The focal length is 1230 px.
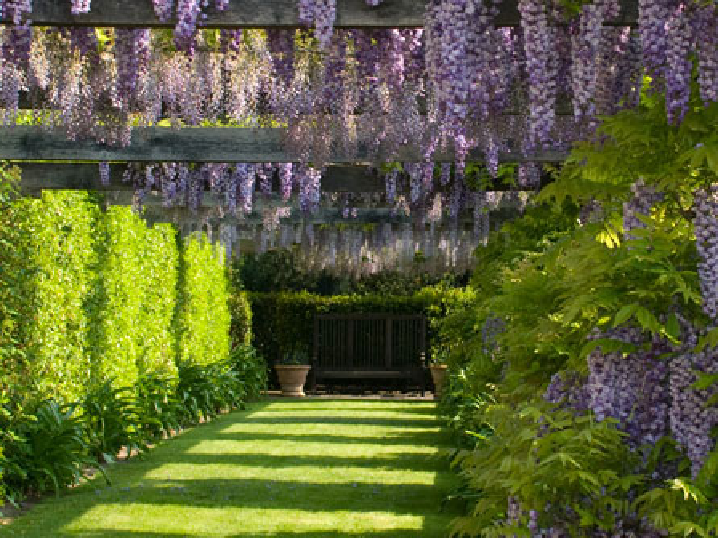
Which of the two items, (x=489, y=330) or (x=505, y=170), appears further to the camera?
(x=505, y=170)

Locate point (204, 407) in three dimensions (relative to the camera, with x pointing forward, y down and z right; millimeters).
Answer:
(16452, 1843, -2044)

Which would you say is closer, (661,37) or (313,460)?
(661,37)

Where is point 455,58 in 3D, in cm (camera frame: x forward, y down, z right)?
(400, -69, 32)

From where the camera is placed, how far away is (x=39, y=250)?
993 centimetres

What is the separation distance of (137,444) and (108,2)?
8.49m

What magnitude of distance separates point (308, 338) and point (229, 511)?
44.3ft

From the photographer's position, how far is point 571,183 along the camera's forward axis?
4.32 meters

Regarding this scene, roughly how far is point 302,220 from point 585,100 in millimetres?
10112

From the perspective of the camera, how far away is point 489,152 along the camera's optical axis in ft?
24.1

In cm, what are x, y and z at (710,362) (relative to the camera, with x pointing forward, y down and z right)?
(348, 27, 101)

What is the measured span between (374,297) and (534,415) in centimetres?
1898

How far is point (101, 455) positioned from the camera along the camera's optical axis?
1127 centimetres

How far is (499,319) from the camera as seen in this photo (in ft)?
24.4

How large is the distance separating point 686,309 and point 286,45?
2065 mm

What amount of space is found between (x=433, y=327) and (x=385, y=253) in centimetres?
636

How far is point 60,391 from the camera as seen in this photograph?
34.0 feet

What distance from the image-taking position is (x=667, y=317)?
3532 millimetres

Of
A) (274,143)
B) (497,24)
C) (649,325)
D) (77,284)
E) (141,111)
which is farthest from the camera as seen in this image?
(77,284)

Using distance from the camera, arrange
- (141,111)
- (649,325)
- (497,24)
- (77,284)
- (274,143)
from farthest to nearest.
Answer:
(77,284) > (274,143) > (141,111) > (497,24) > (649,325)

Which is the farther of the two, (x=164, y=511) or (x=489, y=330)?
(x=164, y=511)

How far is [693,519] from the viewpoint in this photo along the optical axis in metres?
3.28

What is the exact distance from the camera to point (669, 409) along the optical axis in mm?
3559
